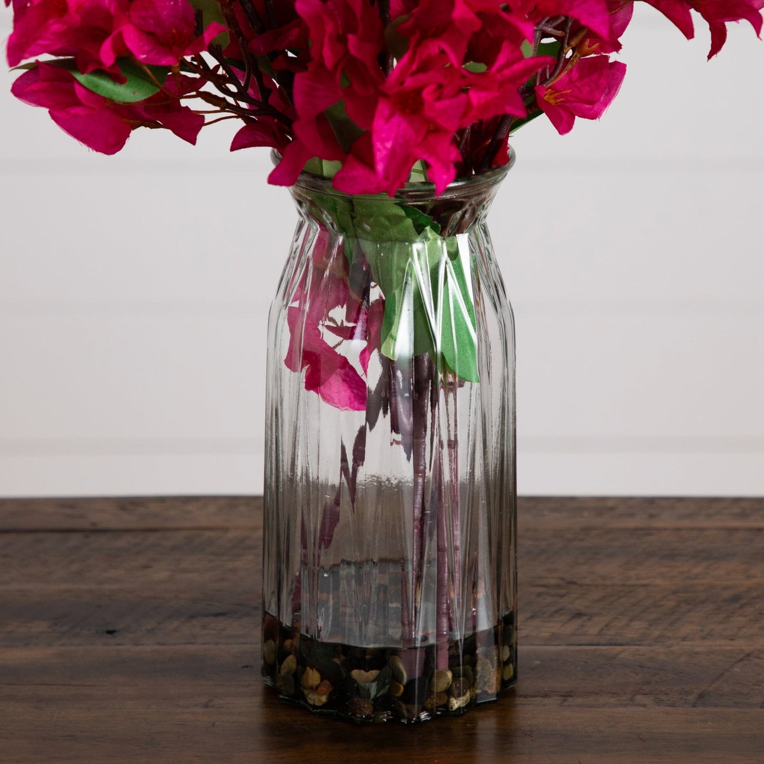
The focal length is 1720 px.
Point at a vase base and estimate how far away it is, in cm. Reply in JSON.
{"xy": [388, 674], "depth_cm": 73.7}
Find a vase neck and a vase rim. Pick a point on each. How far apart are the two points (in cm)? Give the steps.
Vase neck: pixel (399, 208), depth ~ 68.2 cm
Vase rim: pixel (410, 187), depth ~ 67.4 cm
Gap across the image ~ 0.8 cm
Depth gap = 68.2 - 67.4 = 0.8 cm
Straight-line distance = sqrt(gap across the image**2 + depth gap**2) = sqrt(0.8**2 + 0.8**2) = 1.1 cm
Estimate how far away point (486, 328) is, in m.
0.722
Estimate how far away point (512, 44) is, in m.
0.607
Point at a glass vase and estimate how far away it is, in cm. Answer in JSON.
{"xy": [392, 457], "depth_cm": 71.8}
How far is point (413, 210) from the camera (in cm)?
68.6
